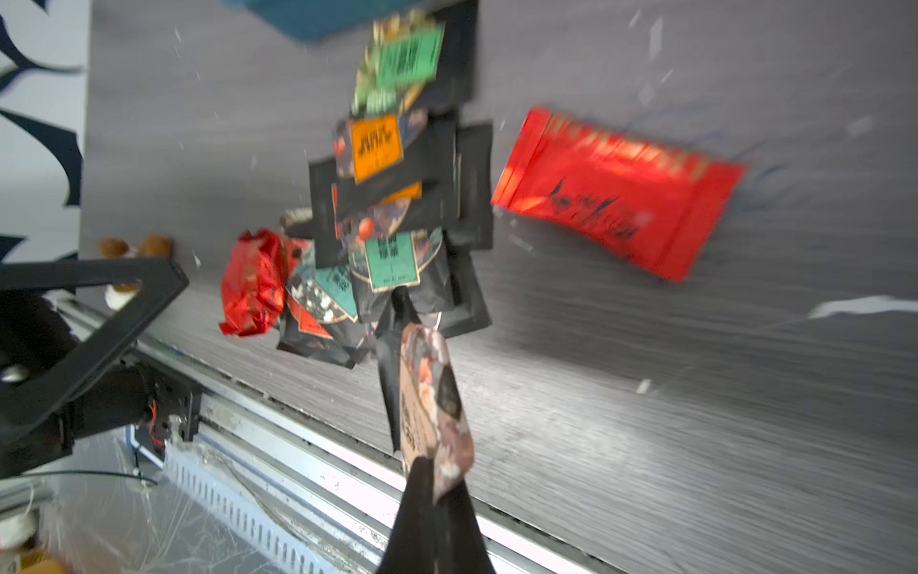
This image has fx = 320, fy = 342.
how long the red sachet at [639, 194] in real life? about 10.4 cm
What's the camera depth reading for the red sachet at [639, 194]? about 16.0 cm
